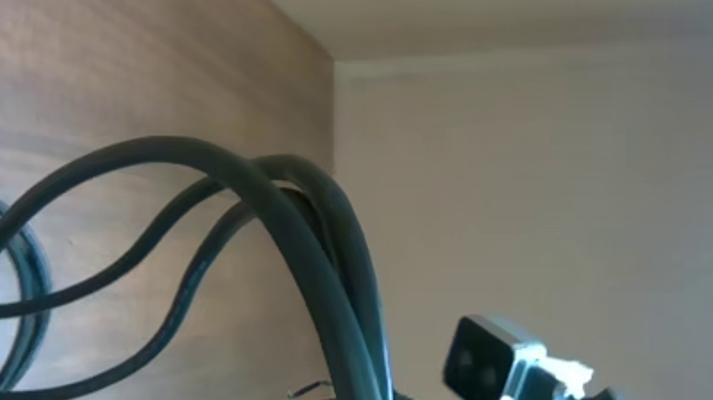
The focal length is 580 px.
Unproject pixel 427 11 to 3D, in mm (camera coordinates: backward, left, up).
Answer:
(-762, -94, 244)

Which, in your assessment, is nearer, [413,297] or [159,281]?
[159,281]

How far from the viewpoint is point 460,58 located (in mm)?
902

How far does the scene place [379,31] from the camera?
2.702 feet

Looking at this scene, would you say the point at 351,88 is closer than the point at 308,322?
No

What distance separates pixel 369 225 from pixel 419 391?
272mm

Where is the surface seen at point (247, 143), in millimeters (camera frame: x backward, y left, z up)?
(-665, 122, 63)

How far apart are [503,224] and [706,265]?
0.951 feet

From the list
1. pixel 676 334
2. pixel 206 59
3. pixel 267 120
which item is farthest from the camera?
pixel 676 334

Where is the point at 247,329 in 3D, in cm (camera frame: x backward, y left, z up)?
(-65.4, 12.3, -14.7)

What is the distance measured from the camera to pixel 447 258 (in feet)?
2.906

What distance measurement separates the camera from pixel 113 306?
45.1 cm

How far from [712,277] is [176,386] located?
28.34 inches

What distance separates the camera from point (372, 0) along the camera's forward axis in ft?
2.382

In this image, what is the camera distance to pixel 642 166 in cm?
82.4

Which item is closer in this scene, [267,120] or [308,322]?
[267,120]

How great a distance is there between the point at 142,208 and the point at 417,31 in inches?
19.32

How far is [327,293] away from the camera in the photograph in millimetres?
82

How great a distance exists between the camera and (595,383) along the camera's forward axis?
0.820 m

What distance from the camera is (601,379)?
818 millimetres

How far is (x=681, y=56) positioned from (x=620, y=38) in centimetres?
9.1

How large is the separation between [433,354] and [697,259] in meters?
0.407

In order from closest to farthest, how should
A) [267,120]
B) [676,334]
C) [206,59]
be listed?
[206,59]
[267,120]
[676,334]
